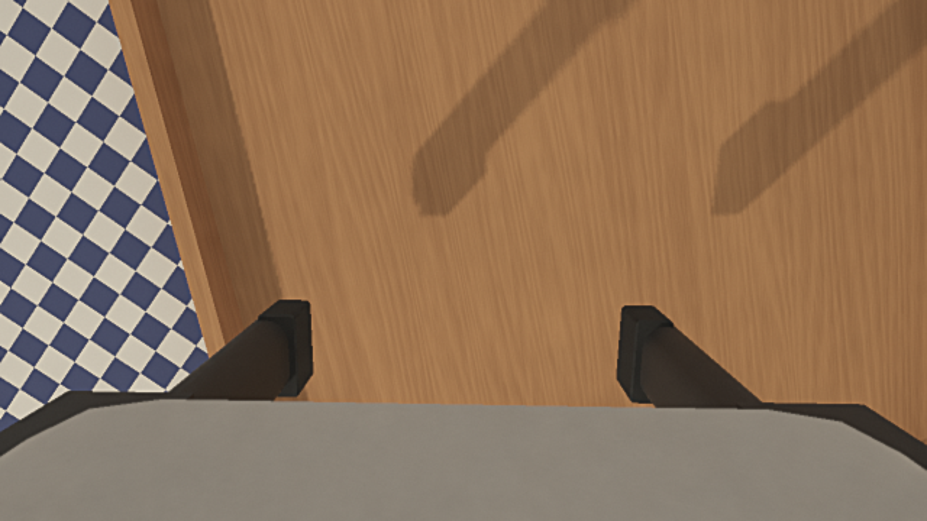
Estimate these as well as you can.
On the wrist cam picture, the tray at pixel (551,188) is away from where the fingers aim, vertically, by 39 mm up.
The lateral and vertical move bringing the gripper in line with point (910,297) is 159 mm right and 0 mm up.
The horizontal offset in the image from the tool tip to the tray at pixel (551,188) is 29 mm right.
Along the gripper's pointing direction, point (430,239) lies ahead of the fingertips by 42 mm.
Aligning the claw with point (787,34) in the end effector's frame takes 105 mm right and 89 mm up.
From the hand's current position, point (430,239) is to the left.
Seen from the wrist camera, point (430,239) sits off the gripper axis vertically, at 22 mm up.
